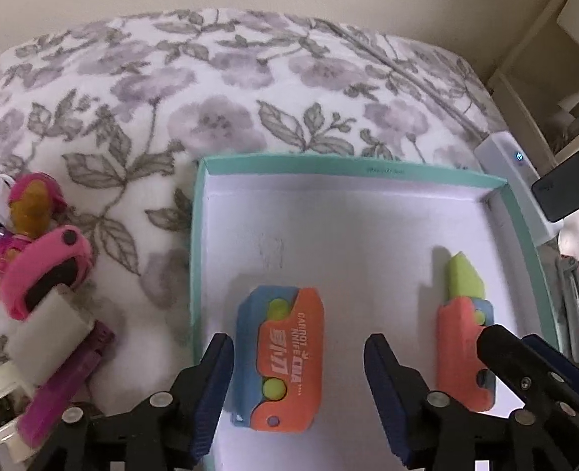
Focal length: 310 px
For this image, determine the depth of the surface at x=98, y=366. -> 12.9 cm
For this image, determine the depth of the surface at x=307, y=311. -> 13.9 cm
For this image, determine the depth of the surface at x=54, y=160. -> 17.2 cm
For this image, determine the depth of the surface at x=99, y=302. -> 14.4 cm
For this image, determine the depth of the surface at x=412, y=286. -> 17.6 cm
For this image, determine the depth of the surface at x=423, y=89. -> 28.0 cm
